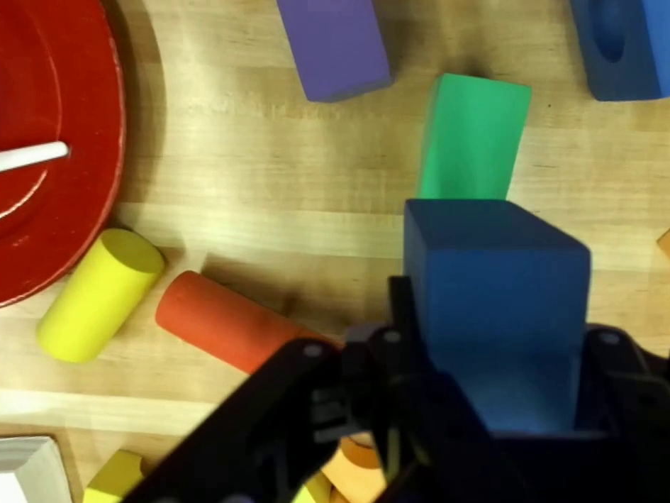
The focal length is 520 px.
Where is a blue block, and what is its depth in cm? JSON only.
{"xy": [663, 47], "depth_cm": 19.9}
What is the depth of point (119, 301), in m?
0.290
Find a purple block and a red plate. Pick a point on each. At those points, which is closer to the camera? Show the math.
Purple block: pixel (330, 25), depth: about 20.5 cm
Red plate: pixel (11, 228), depth: about 30.5 cm
Depths: 20.5 < 30.5
Closer: purple block
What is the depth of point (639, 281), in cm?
30.3
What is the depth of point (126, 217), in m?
0.311
